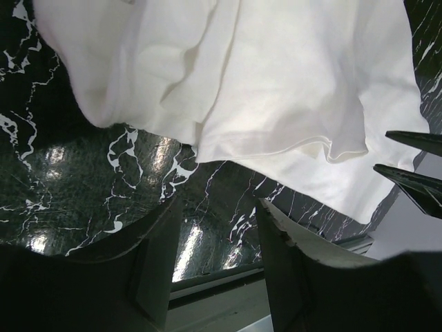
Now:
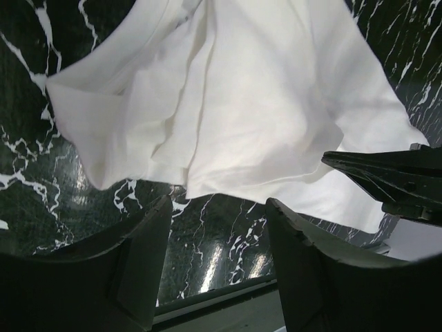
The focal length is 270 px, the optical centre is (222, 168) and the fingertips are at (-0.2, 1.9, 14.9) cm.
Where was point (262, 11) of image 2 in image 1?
out of view
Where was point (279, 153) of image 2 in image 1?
[301, 120]
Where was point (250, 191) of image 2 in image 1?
[264, 162]
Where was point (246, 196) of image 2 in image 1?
[259, 168]
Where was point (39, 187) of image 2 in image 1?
[6, 122]
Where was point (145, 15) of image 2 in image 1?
out of view
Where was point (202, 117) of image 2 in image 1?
[229, 57]
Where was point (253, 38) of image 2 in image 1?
out of view
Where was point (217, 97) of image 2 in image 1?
[249, 34]
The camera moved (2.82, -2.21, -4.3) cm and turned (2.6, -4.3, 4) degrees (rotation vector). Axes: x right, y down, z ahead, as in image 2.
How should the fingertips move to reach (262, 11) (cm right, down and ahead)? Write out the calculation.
Same point in image 1: out of view, so can't triangulate
Estimated depth ≈ 21.6 cm
Right of the camera = (x - centre x) · depth / focal length = (262 - 222) · 21.6 / 270 = 3.2 cm
Down from the camera = (y - centre y) · depth / focal length = (11 - 168) · 21.6 / 270 = -12.6 cm
Offset = (right, down, depth) - fingertips = (3.2, -12.6, 21.6) - (-0.2, 1.9, 14.9) = (3.4, -14.5, 6.7) cm
Would closing now pinch that exact spot? no
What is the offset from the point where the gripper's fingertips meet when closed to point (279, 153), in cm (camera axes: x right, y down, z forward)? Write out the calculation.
Same point in image 1: (301, 120)
Lens distortion: small
With the camera's turn undone = (301, 120) rotated by (-2.6, 4.3, -4) degrees = (320, 125)
Disparity in x = 320 - 279 = 41 px
Pixels from centre = 320 - 222 = 98 px
Depth = (focal length · move right - pixels from centre · move ahead) / disparity = (270 · 2.82 - 98 · (-4.3)) / 41 = (761.4 - (-421.4)) / 41 = 1182.8 / 41 = 28.8 cm
Right of the camera = (x - centre x) · depth / focal length = (279 - 222) · 28.8 / 270 = 6.1 cm
Down from the camera = (y - centre y) · depth / focal length = (153 - 168) · 28.8 / 270 = -1.6 cm
Offset = (right, down, depth) - fingertips = (6.1, -1.6, 28.8) - (-0.2, 1.9, 14.9) = (6.3, -3.5, 13.9) cm
Would closing now pinch that exact spot? no
